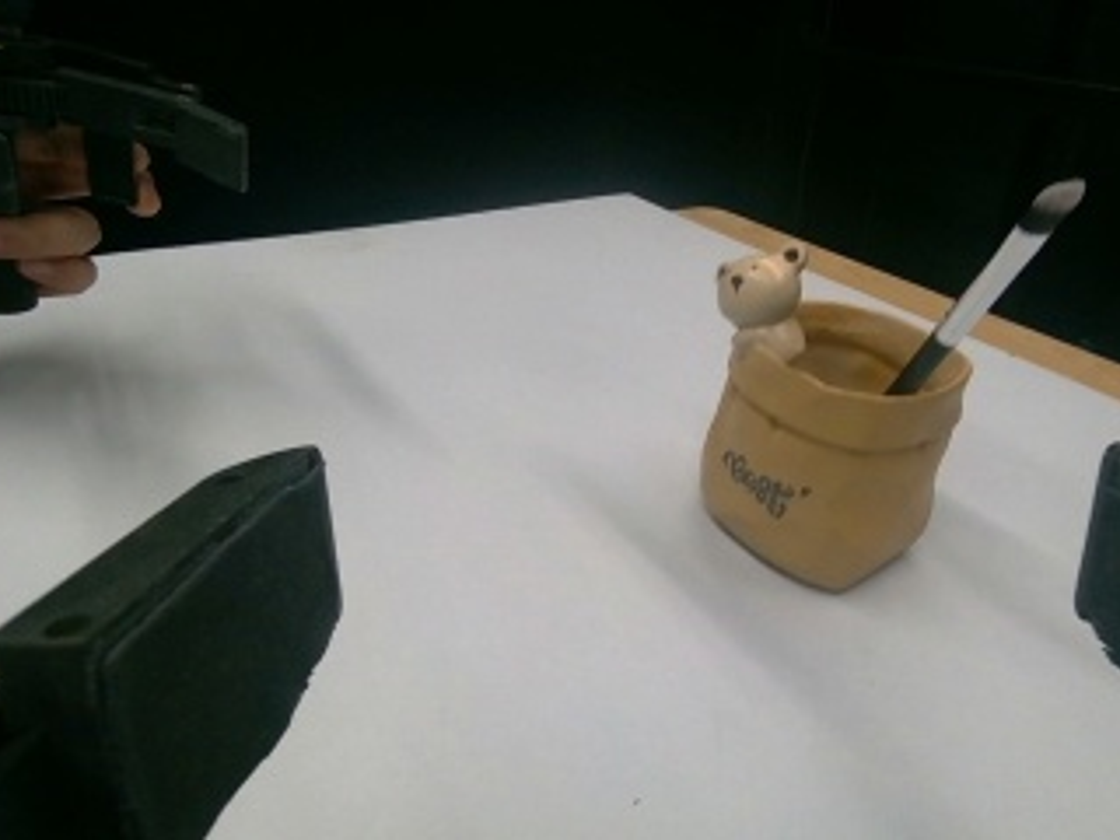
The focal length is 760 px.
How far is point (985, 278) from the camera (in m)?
0.185
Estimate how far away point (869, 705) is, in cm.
22.2
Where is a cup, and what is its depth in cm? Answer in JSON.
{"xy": [824, 449], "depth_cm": 23.5}
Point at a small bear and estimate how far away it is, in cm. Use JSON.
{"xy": [757, 281], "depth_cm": 24.2}
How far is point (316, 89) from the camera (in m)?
0.840
